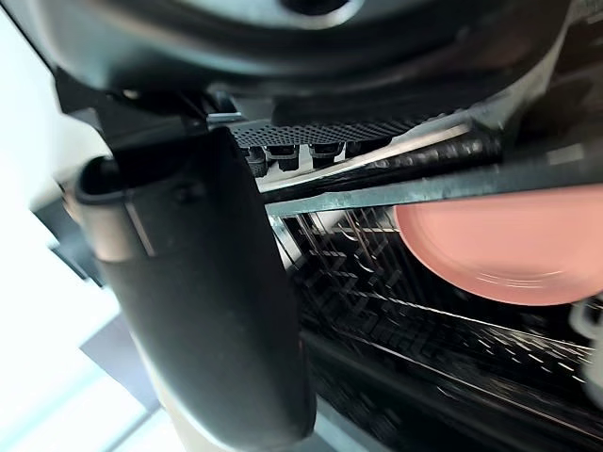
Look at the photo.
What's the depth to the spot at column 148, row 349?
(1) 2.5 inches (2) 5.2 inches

(1)

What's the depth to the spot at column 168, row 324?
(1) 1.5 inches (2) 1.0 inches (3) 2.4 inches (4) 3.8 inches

(3)

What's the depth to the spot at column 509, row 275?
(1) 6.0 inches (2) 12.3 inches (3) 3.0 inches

(2)

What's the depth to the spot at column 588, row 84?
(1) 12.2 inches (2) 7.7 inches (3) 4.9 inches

(3)

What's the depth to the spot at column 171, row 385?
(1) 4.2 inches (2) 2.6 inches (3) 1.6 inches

(2)

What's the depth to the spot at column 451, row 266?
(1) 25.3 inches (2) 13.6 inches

(2)

